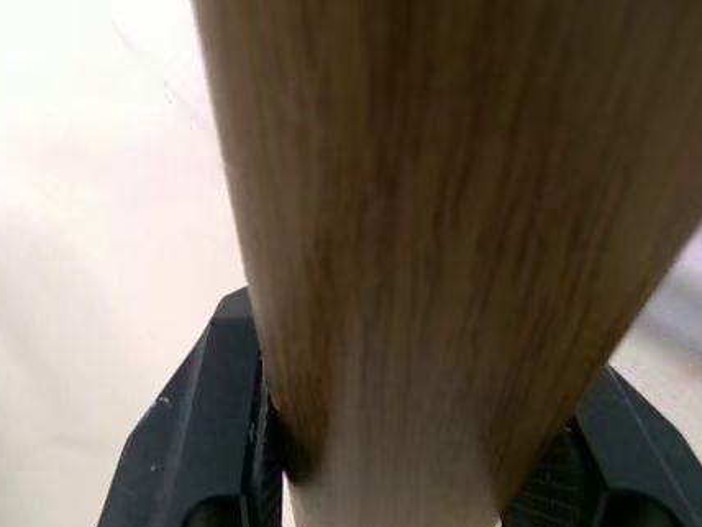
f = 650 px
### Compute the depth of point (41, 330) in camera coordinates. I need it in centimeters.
I'd say 23.8 centimeters.

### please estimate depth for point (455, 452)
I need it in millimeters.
The depth is 65 millimeters.

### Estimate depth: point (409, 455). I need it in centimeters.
Around 6.5 centimeters.

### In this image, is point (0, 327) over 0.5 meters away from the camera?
no

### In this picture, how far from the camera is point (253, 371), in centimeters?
That's 6.7 centimeters.

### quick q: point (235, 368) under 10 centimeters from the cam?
yes

